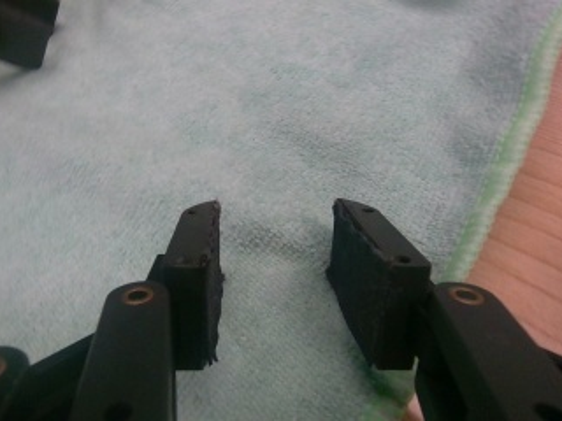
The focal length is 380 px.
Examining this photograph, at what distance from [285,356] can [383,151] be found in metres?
0.068

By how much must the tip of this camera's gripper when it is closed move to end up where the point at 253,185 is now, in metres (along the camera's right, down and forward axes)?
(-0.006, -0.016, 0.004)

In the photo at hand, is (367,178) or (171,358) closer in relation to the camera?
(171,358)

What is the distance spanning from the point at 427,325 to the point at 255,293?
4.0 centimetres

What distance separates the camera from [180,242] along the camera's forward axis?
7.6 cm

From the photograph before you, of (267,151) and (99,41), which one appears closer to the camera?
(267,151)

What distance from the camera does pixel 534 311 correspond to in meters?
0.103

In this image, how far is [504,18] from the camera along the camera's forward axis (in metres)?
0.148

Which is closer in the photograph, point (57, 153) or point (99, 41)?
point (57, 153)

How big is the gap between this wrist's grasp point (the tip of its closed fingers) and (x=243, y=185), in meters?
0.019

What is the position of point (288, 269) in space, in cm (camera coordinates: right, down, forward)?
(0.2, 1.5, 9.8)

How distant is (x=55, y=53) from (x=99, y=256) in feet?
0.439

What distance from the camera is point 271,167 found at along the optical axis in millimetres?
121

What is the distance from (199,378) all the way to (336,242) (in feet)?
0.146

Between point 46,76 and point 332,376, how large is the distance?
18.3cm

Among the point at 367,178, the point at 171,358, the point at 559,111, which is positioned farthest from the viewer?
the point at 559,111

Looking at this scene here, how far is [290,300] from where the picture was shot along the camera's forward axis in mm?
94

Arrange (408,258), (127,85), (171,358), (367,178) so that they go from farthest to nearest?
1. (127,85)
2. (367,178)
3. (408,258)
4. (171,358)

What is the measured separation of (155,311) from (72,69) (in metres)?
0.162

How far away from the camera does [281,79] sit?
152 mm

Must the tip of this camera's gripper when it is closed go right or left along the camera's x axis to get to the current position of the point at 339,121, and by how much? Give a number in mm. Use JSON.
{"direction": "right", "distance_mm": 22}

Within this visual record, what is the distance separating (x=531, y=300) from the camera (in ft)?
0.344

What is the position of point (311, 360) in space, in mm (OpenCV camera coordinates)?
(7, 34, 86)

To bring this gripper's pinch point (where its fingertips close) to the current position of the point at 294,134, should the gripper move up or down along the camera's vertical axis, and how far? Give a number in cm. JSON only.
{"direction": "up", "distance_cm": 3.4}

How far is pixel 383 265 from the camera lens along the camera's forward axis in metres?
0.073

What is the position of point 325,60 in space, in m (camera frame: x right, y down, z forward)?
(0.017, -0.060, 0.154)

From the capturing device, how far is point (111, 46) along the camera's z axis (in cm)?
17.9
